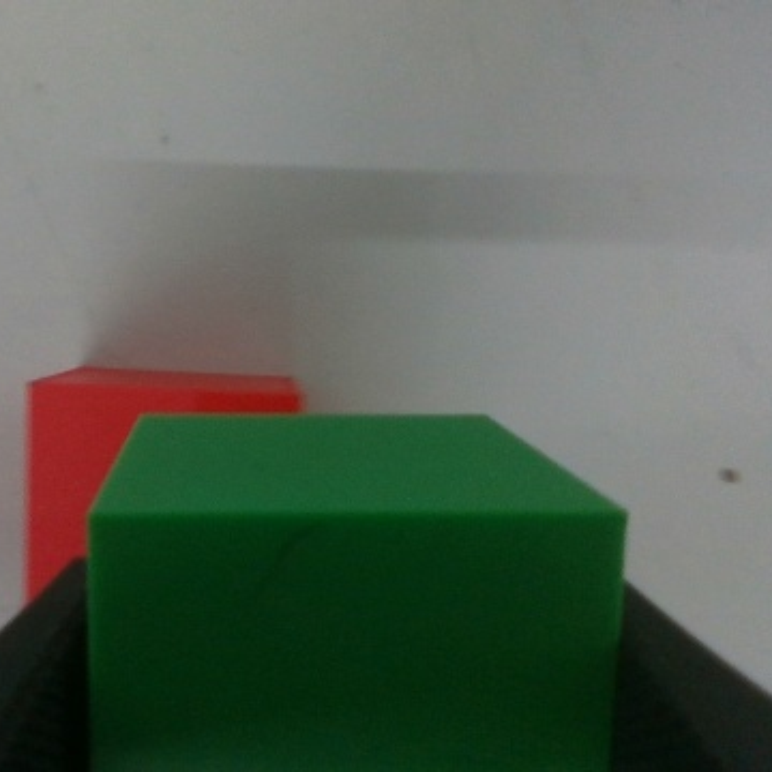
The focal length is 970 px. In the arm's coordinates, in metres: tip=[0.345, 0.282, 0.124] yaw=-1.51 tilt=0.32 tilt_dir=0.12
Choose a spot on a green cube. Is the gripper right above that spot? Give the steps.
Green cube: at (352, 584)
Going straight down, the gripper lands at: (329, 642)
Gap right in the image ≈ 0.001 m
Gap up in the image ≈ 0.013 m
Image right, in the arm's axes = (cos(yaw), sin(yaw)) = (cos(-1.51), sin(-1.51)) = (0.061, -0.998)
Image up, in the arm's axes = (-sin(yaw), cos(yaw)) = (0.998, 0.061)
Move = gap right × image right + gap up × image up = 0.001 × (0.061, -0.998) + 0.013 × (0.998, 0.061) = (0.013, 0.000) m
New position = tip + move = (0.345, 0.282) + (0.013, 0.000) = (0.358, 0.282) m
Distance to move = √(0.013² + 0.000²) = 0.013 m
Lined up (within 0.02 m)? 0.013 < 0.02, so yes
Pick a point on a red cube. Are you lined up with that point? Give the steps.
Red cube: at (67, 468)
Going straight down, the gripper lands at: (329, 642)
Gap right in the image ≈ -0.050 m
Gap up in the image ≈ 0.011 m
Image right, in the arm's axes = (cos(yaw), sin(yaw)) = (cos(-1.51), sin(-1.51)) = (0.061, -0.998)
Image up, in the arm's axes = (-sin(yaw), cos(yaw)) = (0.998, 0.061)
Move = gap right × image right + gap up × image up = -0.050 × (0.061, -0.998) + 0.011 × (0.998, 0.061) = (0.008, 0.051) m
New position = tip + move = (0.345, 0.282) + (0.008, 0.051) = (0.353, 0.333) m
Distance to move = √(0.008² + 0.051²) = 0.052 m
Lined up (within 0.02 m)? 0.052 ≥ 0.02, so no
